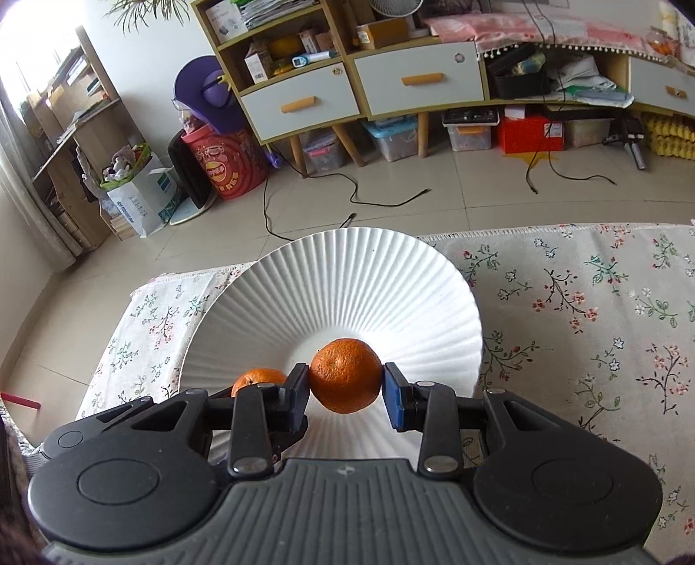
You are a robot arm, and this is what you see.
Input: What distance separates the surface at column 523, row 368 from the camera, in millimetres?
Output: ~184 mm
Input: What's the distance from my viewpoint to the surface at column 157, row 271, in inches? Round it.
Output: ~44 in
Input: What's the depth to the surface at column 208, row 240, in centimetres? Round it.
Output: ~110 cm
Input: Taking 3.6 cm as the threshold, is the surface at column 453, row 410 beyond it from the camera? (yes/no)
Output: yes
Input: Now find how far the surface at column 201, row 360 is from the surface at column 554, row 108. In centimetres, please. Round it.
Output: ~109 cm
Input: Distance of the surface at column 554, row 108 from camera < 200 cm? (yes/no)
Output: yes
